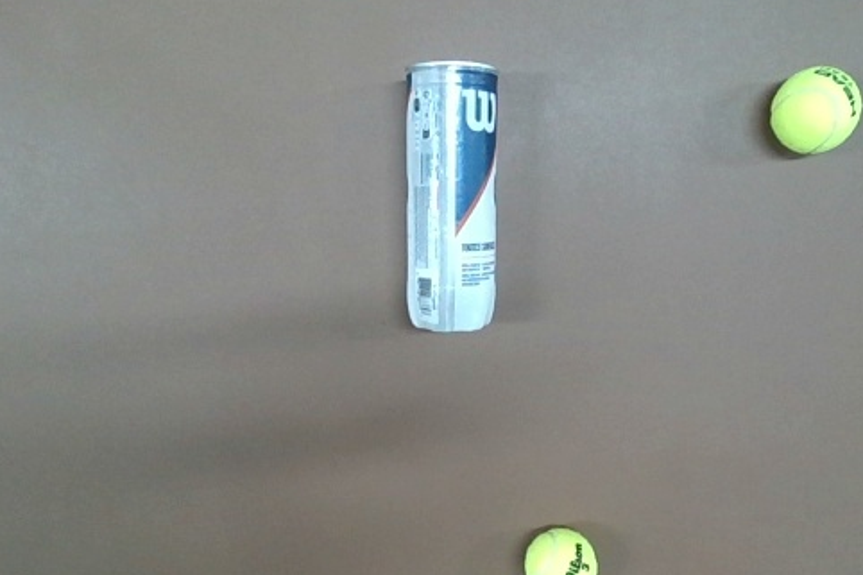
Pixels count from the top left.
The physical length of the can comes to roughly 8.2 in.
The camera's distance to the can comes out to 20.8 in.
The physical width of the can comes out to 2.7 in.
